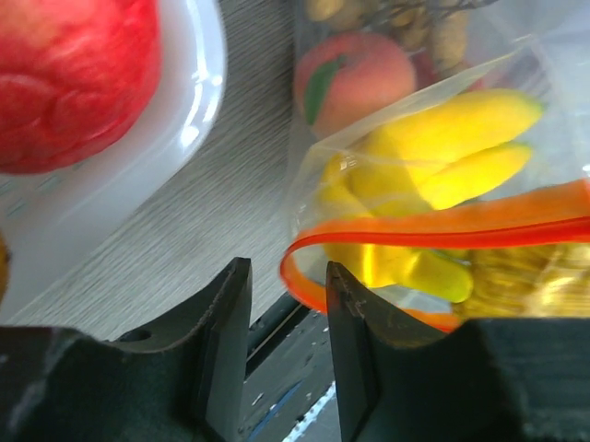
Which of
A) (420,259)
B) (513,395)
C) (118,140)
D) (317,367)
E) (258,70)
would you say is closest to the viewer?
(513,395)

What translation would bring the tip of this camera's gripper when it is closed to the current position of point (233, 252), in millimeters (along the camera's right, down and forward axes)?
(-40, 3, 106)

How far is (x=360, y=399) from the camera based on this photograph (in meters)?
0.07

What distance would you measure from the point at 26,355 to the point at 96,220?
0.218ft

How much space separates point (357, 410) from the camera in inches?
3.18

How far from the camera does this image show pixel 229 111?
22.2cm

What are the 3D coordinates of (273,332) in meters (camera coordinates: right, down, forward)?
(-0.020, 0.099, 0.327)

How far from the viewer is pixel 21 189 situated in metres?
0.08

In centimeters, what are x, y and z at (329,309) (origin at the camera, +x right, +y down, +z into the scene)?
(1.2, 3.2, 13.4)

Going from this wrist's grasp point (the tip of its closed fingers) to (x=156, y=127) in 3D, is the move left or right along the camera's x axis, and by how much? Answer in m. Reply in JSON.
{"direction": "left", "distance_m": 0.034}

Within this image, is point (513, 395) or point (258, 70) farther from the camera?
point (258, 70)

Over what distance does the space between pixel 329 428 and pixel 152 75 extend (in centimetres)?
44.1

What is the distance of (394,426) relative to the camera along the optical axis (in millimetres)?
62

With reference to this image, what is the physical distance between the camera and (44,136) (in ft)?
0.22

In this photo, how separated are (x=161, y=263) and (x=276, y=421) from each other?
0.703ft

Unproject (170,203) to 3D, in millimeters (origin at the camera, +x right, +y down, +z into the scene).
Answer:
(-75, -11, 215)

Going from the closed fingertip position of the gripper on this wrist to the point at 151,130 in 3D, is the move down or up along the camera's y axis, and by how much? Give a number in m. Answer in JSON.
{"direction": "up", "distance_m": 0.043}

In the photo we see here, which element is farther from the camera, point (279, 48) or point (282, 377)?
point (282, 377)

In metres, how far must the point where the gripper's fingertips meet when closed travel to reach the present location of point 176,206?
0.10

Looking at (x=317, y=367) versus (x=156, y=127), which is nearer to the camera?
(x=156, y=127)

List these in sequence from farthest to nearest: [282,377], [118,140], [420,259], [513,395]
[282,377] > [420,259] > [118,140] > [513,395]

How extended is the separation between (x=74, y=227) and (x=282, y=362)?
27.3 centimetres

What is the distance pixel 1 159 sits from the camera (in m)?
0.07

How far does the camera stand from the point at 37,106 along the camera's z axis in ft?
0.20

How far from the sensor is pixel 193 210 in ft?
0.74

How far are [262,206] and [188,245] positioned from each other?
0.06 metres
